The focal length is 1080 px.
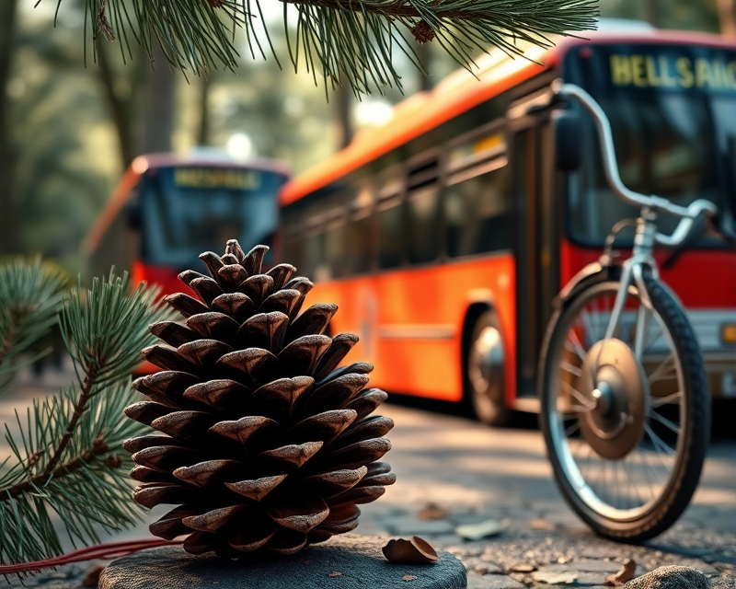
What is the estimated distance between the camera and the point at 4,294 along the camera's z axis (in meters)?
3.03

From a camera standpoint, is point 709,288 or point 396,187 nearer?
point 709,288

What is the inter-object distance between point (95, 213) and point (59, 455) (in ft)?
180

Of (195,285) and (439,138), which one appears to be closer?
(195,285)

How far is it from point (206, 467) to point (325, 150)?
173ft

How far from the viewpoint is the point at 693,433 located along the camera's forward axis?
3260 mm

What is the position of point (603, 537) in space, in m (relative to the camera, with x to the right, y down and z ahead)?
(0.79, 0.82, 3.62)

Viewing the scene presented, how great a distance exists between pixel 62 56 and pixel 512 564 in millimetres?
30641

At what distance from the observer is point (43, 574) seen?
123 inches

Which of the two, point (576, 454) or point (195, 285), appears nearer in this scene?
point (195, 285)

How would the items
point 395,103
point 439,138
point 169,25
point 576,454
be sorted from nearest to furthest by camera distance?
1. point 169,25
2. point 576,454
3. point 439,138
4. point 395,103

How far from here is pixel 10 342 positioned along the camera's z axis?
304 cm

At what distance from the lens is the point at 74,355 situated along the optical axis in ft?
8.36

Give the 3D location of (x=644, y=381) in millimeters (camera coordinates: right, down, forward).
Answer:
(897, 282, 3502)

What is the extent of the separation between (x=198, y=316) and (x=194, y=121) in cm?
3661

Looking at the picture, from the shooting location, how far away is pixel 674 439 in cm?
783

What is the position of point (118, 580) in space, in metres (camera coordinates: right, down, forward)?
(-0.54, 0.62, 2.33)

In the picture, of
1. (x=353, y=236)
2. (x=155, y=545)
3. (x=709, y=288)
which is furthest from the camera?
(x=353, y=236)

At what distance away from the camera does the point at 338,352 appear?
96.9 inches

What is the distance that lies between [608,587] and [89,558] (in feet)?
4.48

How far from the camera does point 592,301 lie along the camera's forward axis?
3.97 meters

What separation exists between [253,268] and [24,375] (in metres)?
15.7

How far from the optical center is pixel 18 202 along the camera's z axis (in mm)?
50750
